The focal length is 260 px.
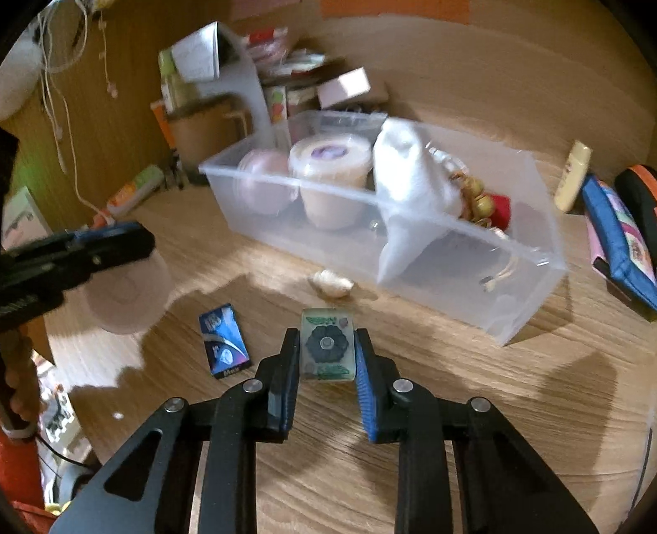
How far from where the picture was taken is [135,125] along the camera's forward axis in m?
0.292

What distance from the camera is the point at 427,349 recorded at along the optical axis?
0.481 ft

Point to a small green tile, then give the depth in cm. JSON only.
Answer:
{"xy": [327, 346], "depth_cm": 11.5}

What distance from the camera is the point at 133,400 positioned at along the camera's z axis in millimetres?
125

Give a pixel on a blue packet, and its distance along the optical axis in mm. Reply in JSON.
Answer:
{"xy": [224, 341], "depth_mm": 151}

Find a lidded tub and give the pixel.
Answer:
[331,180]

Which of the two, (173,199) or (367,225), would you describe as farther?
(173,199)

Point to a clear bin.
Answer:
(533, 288)

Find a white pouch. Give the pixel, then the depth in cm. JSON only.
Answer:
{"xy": [406, 197], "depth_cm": 13.4}

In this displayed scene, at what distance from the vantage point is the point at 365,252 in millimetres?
160

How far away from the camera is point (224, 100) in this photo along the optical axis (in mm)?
262

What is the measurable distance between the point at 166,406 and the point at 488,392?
162mm

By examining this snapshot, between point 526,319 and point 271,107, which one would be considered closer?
point 526,319

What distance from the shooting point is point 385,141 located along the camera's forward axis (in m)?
0.134

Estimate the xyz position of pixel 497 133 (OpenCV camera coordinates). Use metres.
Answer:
(0.233, -0.185, 0.265)

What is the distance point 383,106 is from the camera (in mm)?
323

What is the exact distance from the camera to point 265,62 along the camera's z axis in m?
0.252

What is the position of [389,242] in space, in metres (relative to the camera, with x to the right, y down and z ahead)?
(0.034, -0.014, 0.142)

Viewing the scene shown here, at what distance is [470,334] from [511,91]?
12.40 inches

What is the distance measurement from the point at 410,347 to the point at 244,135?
321 millimetres

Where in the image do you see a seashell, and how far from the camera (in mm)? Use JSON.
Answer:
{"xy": [333, 283], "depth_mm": 170}

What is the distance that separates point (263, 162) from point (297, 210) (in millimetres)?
72

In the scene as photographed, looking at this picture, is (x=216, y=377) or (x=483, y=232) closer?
(x=483, y=232)
